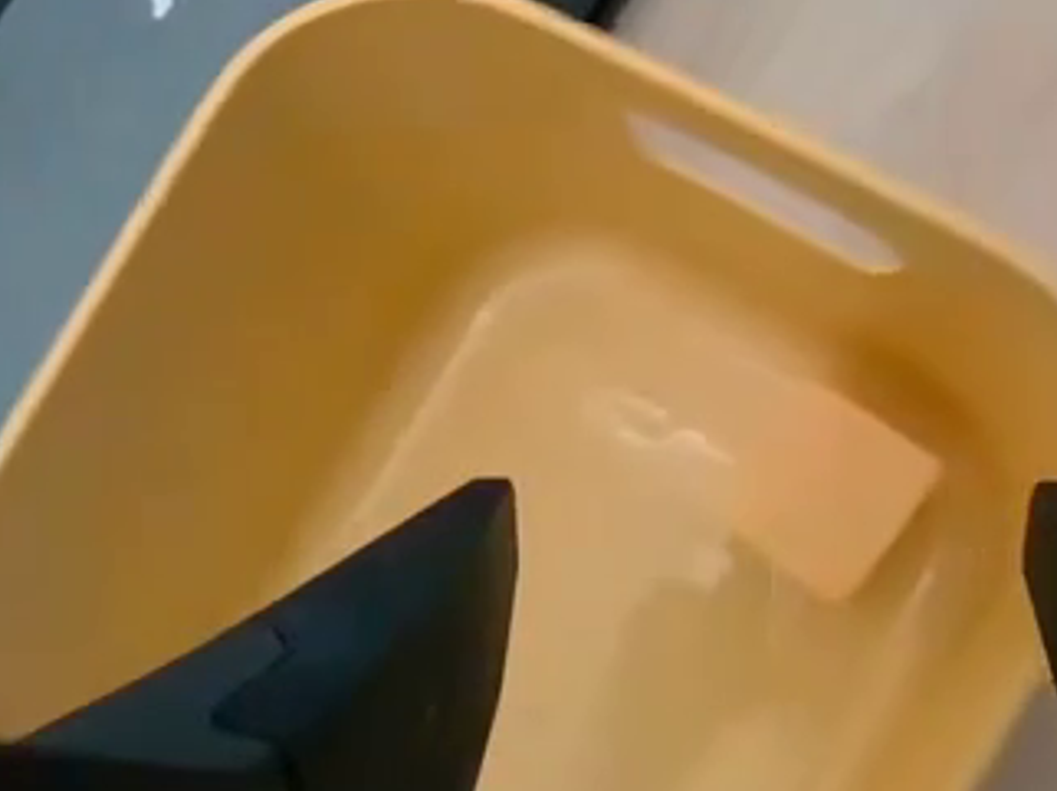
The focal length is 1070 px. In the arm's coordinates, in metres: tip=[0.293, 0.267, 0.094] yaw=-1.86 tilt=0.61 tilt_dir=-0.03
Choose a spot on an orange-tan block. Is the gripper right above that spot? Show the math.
Orange-tan block: at (832, 480)
Going straight down, the gripper lands at: (810, 574)
Offset right in the picture ~ 0.004 m
Offset up in the picture ~ 0.015 m
Picture right, in the arm's axes = (cos(yaw), sin(yaw)) = (cos(-1.86), sin(-1.86)) = (-0.285, -0.958)
Picture up, in the arm's axes = (-sin(yaw), cos(yaw)) = (0.958, -0.285)
Move = offset right * picture right + offset up * picture up = 0.004 * (-0.285, -0.958) + 0.015 * (0.958, -0.285) = (0.013, -0.008) m
Goal = tip + move = (0.293, 0.267) + (0.013, -0.008) = (0.306, 0.259) m
Distance to move = sqrt(0.013**2 + (-0.008)**2) = 0.015 m
Lined up (within 0.02 m)? 0.015 < 0.02, so yes
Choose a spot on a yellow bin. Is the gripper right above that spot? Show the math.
Yellow bin: at (438, 287)
Going straight down, the gripper lands at: (810, 574)
Offset right in the picture ~ -0.071 m
Offset up in the picture ~ 0.056 m
Picture right, in the arm's axes = (cos(yaw), sin(yaw)) = (cos(-1.86), sin(-1.86)) = (-0.285, -0.958)
Picture up, in the arm's axes = (-sin(yaw), cos(yaw)) = (0.958, -0.285)
Move = offset right * picture right + offset up * picture up = -0.071 * (-0.285, -0.958) + 0.056 * (0.958, -0.285) = (0.074, 0.052) m
Goal = tip + move = (0.293, 0.267) + (0.074, 0.052) = (0.367, 0.319) m
Distance to move = sqrt(0.074**2 + 0.052**2) = 0.090 m
Lined up (within 0.02 m)? 0.090 >= 0.02, so no
